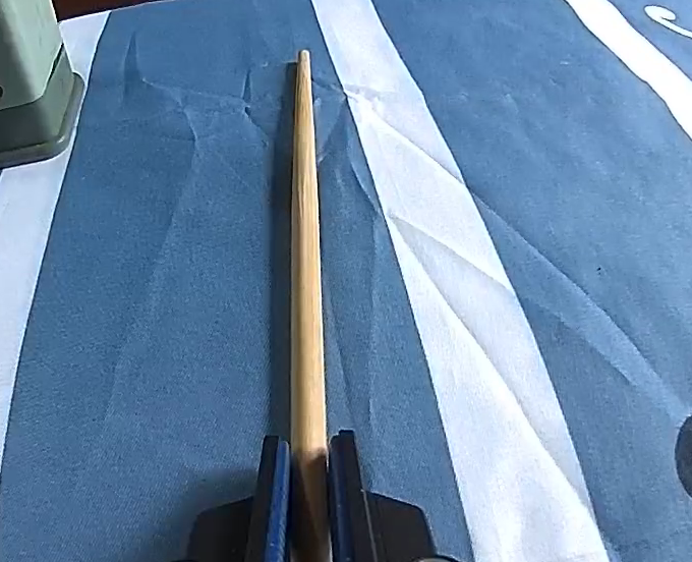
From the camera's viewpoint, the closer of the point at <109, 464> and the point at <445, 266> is the point at <109, 464>.
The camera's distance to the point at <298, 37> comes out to 26.1 cm.
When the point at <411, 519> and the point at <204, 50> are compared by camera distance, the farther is the point at <204, 50>.
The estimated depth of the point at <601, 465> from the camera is 12.9 cm.
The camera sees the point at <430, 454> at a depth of 13.3 cm.
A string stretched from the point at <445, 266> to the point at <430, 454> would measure 5.6 cm.
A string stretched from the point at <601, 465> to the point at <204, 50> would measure 22.5 cm.
